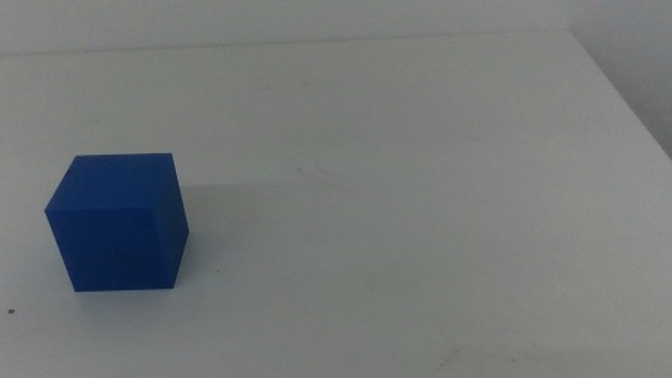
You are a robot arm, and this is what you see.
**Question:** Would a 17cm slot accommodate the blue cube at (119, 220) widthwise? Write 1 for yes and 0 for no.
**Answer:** 1

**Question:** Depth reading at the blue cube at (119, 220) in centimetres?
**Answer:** About 31.9cm

